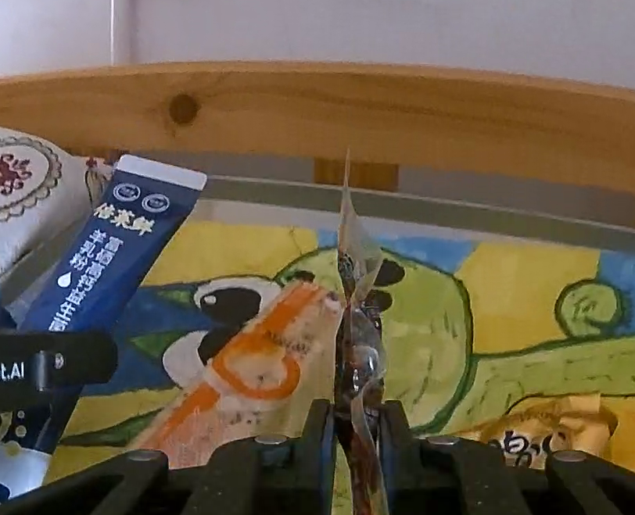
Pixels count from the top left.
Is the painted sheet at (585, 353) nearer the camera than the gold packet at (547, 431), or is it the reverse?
gold packet
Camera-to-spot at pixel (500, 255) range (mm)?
292
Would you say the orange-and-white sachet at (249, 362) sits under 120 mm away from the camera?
no
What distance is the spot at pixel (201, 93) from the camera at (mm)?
334
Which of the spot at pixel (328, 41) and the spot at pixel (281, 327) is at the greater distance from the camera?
spot at pixel (328, 41)
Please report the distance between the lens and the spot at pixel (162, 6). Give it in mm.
391
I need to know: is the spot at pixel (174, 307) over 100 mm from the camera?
yes
